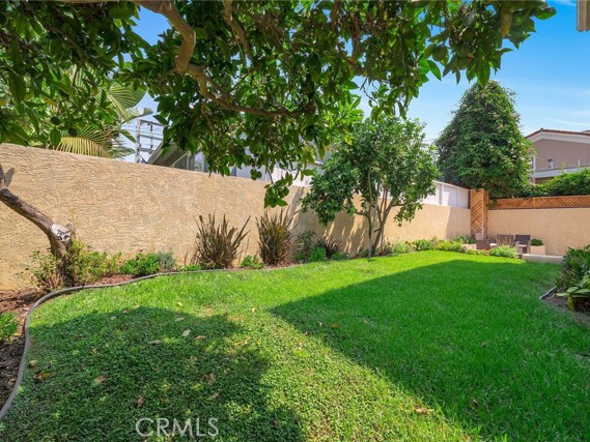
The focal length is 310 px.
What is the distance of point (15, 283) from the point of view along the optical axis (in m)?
4.33

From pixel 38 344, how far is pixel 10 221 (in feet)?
8.22

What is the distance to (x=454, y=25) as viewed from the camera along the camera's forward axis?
1660 mm

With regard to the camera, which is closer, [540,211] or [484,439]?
[484,439]

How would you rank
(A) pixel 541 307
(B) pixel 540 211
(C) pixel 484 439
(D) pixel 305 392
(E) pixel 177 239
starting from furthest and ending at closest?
1. (B) pixel 540 211
2. (E) pixel 177 239
3. (A) pixel 541 307
4. (D) pixel 305 392
5. (C) pixel 484 439

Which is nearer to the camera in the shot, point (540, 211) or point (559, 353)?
point (559, 353)

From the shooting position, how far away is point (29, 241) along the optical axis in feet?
14.7

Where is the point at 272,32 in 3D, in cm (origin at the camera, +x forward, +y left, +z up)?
(248, 18, 149)

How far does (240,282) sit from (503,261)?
8679 mm

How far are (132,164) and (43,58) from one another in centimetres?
355

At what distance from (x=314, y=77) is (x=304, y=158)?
0.90 m

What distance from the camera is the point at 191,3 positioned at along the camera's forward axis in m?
2.28

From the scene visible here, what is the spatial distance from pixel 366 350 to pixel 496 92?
19.3 meters

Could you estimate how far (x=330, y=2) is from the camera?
2.01 meters

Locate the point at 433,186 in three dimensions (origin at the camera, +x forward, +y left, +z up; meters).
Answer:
(10.13, -4.50, 1.10)

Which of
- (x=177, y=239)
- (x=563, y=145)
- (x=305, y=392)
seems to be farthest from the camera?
(x=563, y=145)

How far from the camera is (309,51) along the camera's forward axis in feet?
8.36

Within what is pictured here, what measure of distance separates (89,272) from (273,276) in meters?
2.86

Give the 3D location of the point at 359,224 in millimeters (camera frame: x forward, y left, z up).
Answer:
(10473, -2155, -108)

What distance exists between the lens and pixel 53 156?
470 cm

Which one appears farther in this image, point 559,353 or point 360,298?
point 360,298

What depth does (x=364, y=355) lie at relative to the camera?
2.85m

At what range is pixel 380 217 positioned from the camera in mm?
10087
